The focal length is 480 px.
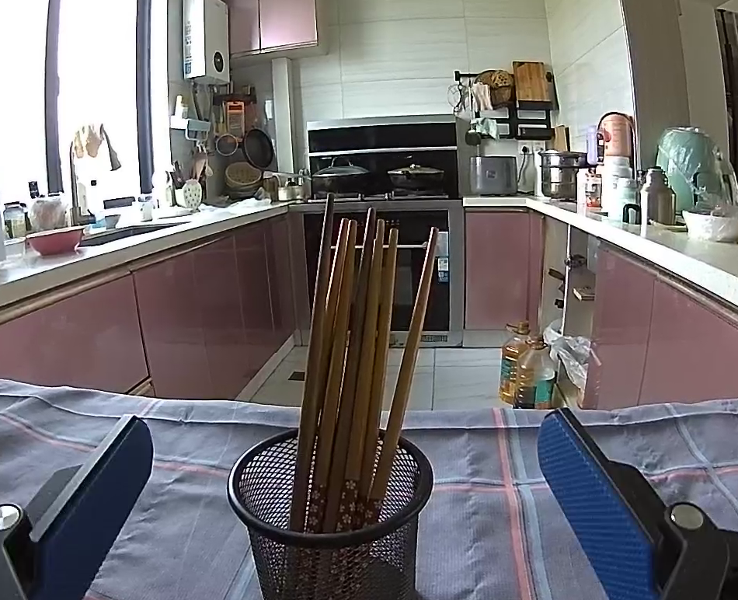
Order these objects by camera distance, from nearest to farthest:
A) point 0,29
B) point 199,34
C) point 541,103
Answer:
point 0,29 < point 199,34 < point 541,103

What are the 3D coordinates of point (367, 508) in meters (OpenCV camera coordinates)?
(0.000, 0.098, 0.209)

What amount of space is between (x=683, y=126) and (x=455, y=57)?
158.1cm

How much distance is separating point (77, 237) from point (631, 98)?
75.47 inches

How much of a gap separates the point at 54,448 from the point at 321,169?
8.149 ft

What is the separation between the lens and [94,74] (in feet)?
5.796

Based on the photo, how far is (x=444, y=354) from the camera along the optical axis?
243.9 centimetres

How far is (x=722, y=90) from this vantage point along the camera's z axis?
2.388 meters

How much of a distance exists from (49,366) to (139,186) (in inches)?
66.63

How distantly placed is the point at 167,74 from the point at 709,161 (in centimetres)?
248.7

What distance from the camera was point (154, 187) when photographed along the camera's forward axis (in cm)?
229.5

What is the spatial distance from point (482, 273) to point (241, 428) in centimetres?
212.2

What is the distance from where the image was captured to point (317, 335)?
244mm

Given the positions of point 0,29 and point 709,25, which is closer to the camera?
point 0,29

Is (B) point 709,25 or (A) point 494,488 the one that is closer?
(A) point 494,488

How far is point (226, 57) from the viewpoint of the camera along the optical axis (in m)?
2.492

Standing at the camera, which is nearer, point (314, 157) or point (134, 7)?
point (134, 7)

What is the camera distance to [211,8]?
88.70 inches

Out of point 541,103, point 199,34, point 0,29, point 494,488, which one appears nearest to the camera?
point 494,488

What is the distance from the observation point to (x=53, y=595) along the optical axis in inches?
2.15

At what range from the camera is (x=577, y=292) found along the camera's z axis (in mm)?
1624

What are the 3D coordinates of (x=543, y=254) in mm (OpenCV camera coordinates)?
(804, -204, 2092)

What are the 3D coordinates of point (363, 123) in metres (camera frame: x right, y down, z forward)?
(-0.022, -1.042, 2.691)
